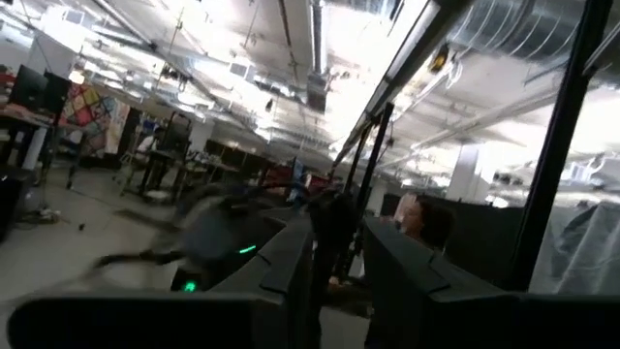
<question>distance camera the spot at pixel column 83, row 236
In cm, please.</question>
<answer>323.4 centimetres.</answer>
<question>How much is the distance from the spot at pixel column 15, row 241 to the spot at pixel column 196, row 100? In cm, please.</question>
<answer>About 349.3 centimetres apart.</answer>
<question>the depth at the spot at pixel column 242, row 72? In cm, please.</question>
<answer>515.4 centimetres from the camera.</answer>
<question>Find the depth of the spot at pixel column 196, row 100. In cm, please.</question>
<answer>555.7 centimetres from the camera.</answer>
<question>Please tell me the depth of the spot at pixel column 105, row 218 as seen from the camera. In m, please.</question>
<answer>Close to 3.949 metres.</answer>
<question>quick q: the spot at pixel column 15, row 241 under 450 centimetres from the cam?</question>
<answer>Yes.</answer>
